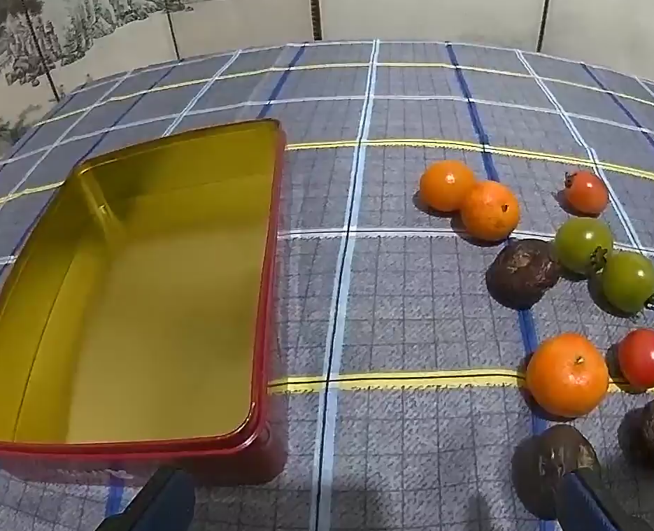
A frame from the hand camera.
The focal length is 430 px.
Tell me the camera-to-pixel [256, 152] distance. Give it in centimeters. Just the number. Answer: 31.0
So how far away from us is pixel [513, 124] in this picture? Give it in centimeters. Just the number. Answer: 37.2
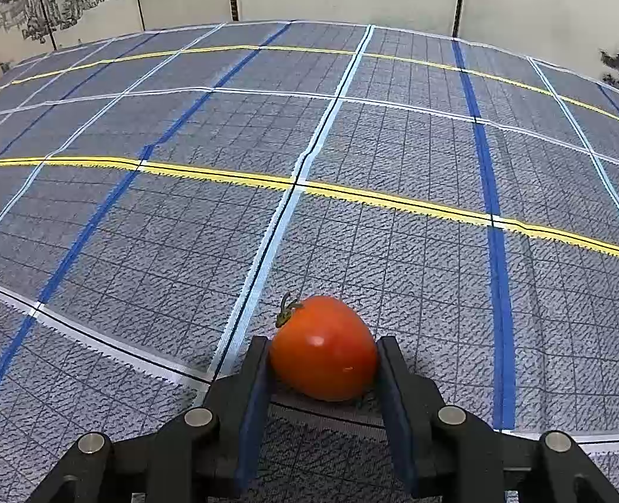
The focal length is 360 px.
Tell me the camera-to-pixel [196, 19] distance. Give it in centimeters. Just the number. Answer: 78.8
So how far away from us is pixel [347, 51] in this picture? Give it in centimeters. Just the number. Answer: 32.5
